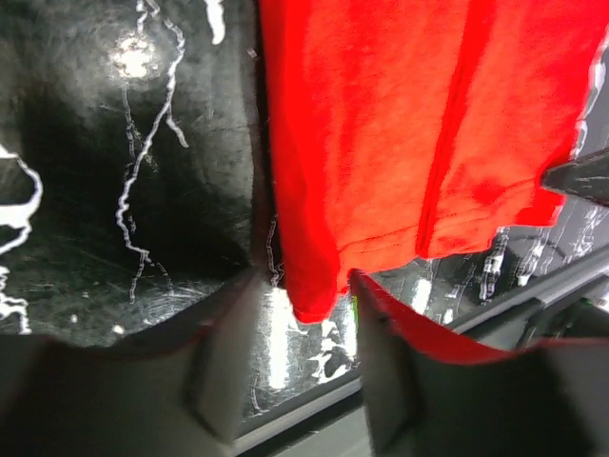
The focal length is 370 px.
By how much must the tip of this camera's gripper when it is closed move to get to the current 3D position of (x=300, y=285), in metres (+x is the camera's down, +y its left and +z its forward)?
(0.002, 0.000, 0.000)

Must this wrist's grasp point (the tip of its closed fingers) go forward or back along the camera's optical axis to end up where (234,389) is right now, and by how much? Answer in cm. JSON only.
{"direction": "back", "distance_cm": 3.4}

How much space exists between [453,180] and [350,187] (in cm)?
6.5

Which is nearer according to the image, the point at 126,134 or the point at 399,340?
the point at 399,340

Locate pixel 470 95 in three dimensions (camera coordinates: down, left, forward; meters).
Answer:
(-0.061, -0.074, 0.165)

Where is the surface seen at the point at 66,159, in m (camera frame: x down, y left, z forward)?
(-0.020, 0.065, 0.099)

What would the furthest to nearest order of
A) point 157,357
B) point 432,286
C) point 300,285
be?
point 432,286 > point 300,285 > point 157,357

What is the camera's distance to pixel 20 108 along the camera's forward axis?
0.294 ft

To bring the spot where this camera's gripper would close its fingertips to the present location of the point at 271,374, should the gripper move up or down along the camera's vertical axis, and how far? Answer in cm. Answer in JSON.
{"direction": "down", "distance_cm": 5.2}

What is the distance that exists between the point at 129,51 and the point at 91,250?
0.059 meters

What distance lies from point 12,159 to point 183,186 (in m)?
0.044

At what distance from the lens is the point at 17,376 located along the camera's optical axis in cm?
3.3

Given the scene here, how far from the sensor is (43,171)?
0.098 metres

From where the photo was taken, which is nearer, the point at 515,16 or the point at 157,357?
the point at 157,357

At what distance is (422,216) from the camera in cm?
18.7

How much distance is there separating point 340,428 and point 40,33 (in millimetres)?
256

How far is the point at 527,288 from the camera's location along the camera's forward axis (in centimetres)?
34.3

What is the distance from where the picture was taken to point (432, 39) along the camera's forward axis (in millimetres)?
146

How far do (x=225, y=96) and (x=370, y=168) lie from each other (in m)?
0.068

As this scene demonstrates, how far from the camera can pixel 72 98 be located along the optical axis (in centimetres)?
9.4

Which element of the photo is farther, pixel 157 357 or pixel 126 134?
pixel 126 134

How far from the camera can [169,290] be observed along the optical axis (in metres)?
0.134

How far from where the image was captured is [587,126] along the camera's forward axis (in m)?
0.265

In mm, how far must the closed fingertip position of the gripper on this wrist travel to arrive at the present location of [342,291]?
40

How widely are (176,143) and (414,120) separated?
0.099 meters

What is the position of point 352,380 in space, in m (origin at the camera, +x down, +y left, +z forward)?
(0.094, -0.029, 0.233)

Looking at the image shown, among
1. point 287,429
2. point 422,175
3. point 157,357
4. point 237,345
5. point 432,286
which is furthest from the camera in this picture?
point 432,286
